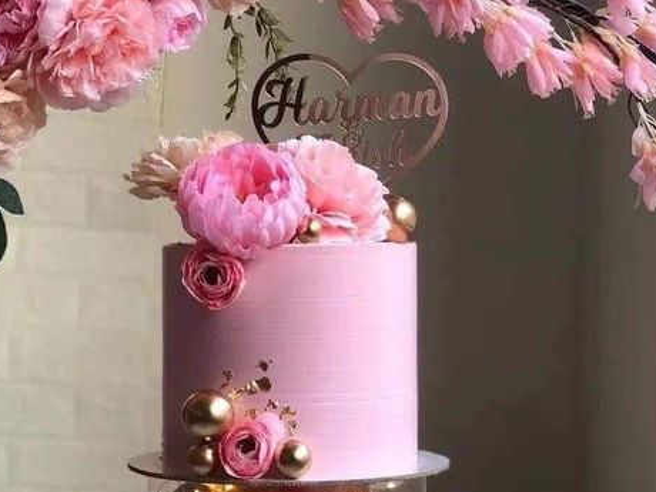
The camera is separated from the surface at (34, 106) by 1.24 m.
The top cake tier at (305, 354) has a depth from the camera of 1.27 m.
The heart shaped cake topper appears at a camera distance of 1.36 m.
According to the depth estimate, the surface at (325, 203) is 1.29 m from the camera.
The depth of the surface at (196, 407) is 1.27 m.
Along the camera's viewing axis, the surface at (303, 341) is 1.27 m out.
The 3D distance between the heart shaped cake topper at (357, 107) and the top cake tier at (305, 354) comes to 0.19 m.
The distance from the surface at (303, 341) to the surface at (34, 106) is 0.21 m.
